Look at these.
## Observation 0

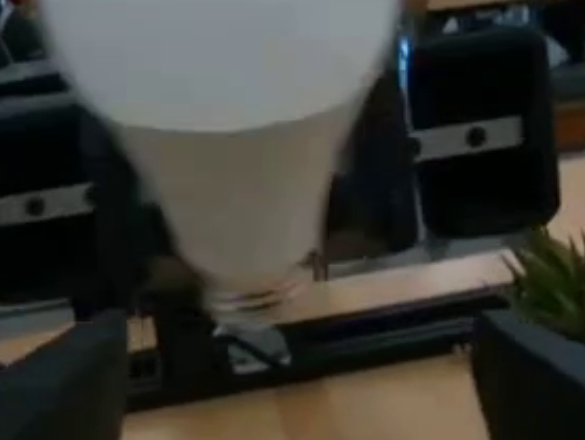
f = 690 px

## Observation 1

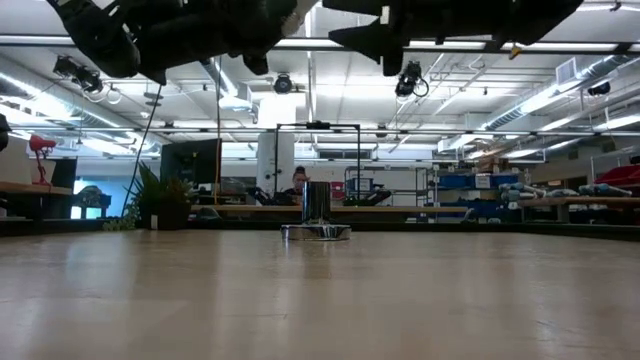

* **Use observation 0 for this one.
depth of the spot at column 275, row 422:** 54 cm.
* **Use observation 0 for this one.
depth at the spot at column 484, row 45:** 22 cm.
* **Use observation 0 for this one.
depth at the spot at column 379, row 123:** 21 cm.
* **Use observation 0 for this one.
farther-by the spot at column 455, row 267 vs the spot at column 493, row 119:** 53 cm.
